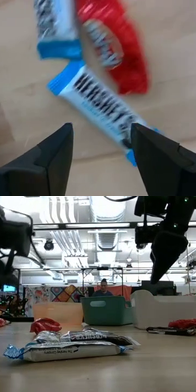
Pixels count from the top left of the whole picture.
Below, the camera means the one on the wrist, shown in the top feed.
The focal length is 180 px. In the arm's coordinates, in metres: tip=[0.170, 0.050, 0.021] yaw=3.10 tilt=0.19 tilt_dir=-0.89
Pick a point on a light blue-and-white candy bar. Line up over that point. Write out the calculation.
Light blue-and-white candy bar: at (101, 109)
Spot straight below the gripper: (103, 118)
Offset right in the picture: about -0.002 m
Offset up in the picture: about 0.006 m
Picture right, in the arm's axes = (cos(yaw), sin(yaw)) = (cos(3.10), sin(3.10)) = (-0.999, 0.042)
Picture up, in the arm's axes = (-sin(yaw), cos(yaw)) = (-0.042, -0.999)
Move = offset right * picture right + offset up * picture up = -0.002 * (-0.999, 0.042) + 0.006 * (-0.042, -0.999) = (0.002, -0.006) m
Target = tip + move = (0.170, 0.050) + (0.002, -0.006) = (0.172, 0.044) m
Distance to move = sqrt(0.002^2 + (-0.006)^2) = 0.006 m
Lined up already (within 0.02 m)? 0.006 < 0.02, so yes
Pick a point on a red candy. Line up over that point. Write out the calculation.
Red candy: at (115, 46)
Spot straight below the gripper: (103, 118)
Offset right in the picture: about 0.007 m
Offset up in the picture: about 0.051 m
Picture right, in the arm's axes = (cos(yaw), sin(yaw)) = (cos(3.10), sin(3.10)) = (-0.999, 0.042)
Picture up, in the arm's axes = (-sin(yaw), cos(yaw)) = (-0.042, -0.999)
Move = offset right * picture right + offset up * picture up = 0.007 * (-0.999, 0.042) + 0.051 * (-0.042, -0.999) = (-0.009, -0.051) m
Target = tip + move = (0.170, 0.050) + (-0.009, -0.051) = (0.161, -0.001) m
Distance to move = sqrt((-0.009)^2 + (-0.051)^2) = 0.052 m
Lined up already (within 0.02 m)? 0.052 >= 0.02, so no
